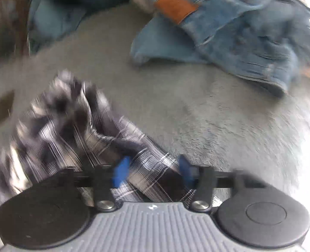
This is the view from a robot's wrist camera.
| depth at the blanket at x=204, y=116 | 8 in. |
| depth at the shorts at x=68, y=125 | 6 in. |
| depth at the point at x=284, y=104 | 7 in. |
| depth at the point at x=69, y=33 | 12 in. |
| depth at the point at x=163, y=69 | 9 in. |
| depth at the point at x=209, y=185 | 3 in. |
